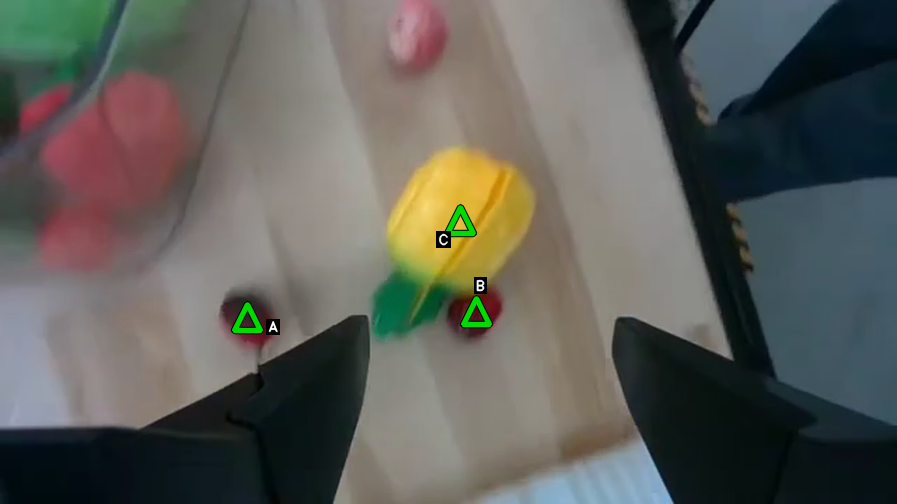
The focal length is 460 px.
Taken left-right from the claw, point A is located nine centimetres left.
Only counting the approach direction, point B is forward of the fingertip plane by seven centimetres.
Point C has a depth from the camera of sixteen centimetres.
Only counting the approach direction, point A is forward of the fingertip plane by five centimetres.
